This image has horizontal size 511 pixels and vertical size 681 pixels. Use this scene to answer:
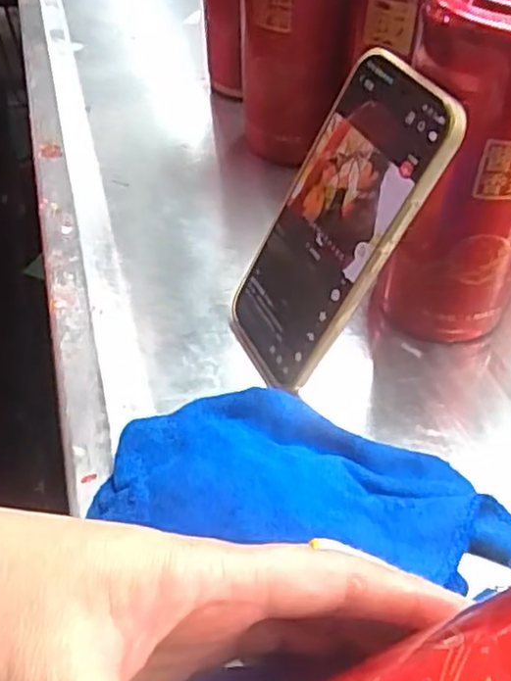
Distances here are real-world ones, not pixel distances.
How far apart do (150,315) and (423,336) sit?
160 mm

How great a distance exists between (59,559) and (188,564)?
0.034 meters

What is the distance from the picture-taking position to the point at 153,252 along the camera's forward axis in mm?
461

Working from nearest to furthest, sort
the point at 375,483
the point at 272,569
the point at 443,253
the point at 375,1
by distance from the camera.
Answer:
1. the point at 272,569
2. the point at 375,483
3. the point at 443,253
4. the point at 375,1

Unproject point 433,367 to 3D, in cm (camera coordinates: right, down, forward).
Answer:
(9.7, 1.5, 37.9)

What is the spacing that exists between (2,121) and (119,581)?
3.926 feet

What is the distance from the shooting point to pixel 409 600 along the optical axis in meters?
0.197

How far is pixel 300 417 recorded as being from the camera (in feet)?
1.082

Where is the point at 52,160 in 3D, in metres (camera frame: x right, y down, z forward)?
(-0.152, -0.135, 0.533)

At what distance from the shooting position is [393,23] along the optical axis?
1.305 ft

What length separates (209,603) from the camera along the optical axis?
0.183 metres

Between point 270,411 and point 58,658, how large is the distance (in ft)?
0.598

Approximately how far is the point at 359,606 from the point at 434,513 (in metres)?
0.113

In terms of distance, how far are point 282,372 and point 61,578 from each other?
0.208 m

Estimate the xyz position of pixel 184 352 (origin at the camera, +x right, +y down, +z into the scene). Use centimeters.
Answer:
(-4.0, 0.7, 39.2)

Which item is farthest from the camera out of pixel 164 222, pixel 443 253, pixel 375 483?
pixel 164 222

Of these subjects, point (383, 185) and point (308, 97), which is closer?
point (383, 185)

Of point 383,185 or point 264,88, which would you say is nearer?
point 383,185

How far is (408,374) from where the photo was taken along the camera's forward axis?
37.7 cm

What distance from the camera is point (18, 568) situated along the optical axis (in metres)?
0.174

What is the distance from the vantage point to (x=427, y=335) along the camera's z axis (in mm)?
393

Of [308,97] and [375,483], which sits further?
[308,97]

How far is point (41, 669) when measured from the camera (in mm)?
156
